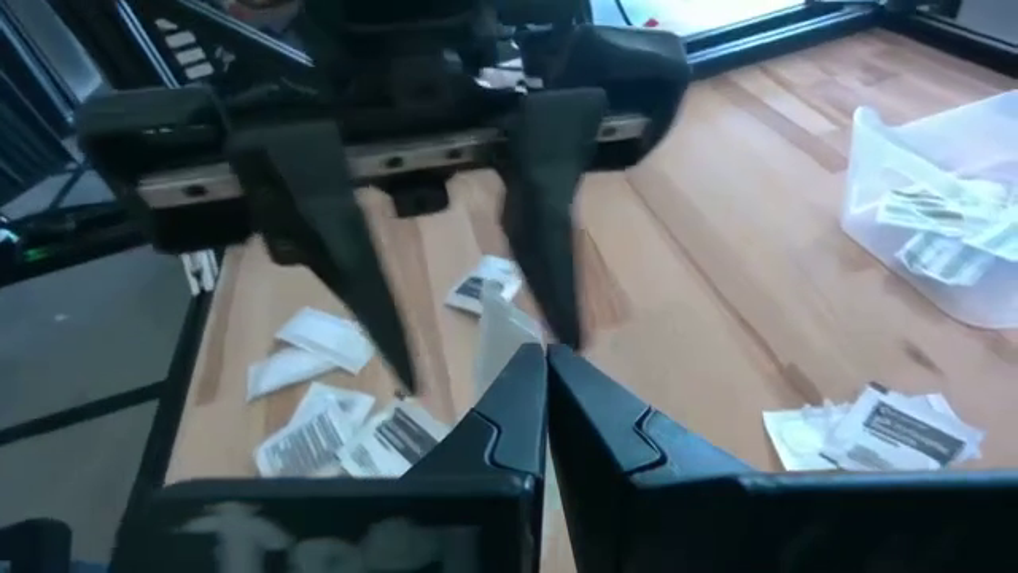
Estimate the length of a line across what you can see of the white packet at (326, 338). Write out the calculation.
True span ≈ 3.2 cm
Edge pixels: (319, 354), (337, 317)
Apparent span = √((337 - 319)² + (354 - 317)²) = 41 px
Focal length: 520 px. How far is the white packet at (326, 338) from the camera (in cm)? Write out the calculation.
Depth = focal length · true span / apparent span = 520 · 3.2 / 41 = 40.6 cm
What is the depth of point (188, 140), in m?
0.142
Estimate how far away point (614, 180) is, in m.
0.454
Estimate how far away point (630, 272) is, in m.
0.372
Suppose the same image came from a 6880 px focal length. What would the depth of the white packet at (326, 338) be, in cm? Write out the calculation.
Depth = focal length · true span / apparent span = 6880 · 3.2 / 41 = 537.0 cm
